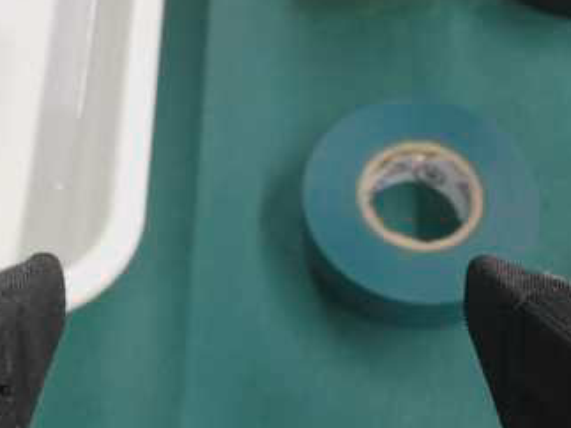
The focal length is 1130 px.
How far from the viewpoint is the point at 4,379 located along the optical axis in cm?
13.9

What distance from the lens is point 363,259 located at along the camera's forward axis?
324mm

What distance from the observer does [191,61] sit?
0.38 meters

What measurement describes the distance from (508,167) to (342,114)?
0.06 metres

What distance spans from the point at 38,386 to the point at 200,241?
19.2 centimetres

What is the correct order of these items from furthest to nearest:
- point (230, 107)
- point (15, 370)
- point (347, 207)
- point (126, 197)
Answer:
point (230, 107)
point (347, 207)
point (126, 197)
point (15, 370)

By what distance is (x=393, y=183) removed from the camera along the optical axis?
35.4 cm

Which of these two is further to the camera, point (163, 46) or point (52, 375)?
point (163, 46)

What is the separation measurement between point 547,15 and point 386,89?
66 millimetres

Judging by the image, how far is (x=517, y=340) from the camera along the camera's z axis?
0.14 metres

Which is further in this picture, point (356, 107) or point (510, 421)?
point (356, 107)

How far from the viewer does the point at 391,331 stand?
13.17 inches

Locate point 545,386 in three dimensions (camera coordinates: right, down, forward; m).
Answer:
(0.031, 0.020, 0.134)

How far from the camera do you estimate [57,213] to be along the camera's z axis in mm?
347

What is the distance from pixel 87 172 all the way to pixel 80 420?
7.8 cm

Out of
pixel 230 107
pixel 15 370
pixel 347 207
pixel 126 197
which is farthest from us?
pixel 230 107

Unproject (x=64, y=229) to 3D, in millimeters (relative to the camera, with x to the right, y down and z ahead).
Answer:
(-68, 5, 344)

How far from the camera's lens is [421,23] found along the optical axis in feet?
1.28

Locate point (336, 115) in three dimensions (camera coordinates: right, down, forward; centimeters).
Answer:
(1.7, -3.2, 37.0)

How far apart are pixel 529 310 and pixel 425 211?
21.6 cm

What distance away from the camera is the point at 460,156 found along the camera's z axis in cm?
34.4

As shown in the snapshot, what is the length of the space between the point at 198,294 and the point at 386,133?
0.248ft

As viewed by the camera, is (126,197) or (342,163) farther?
(342,163)
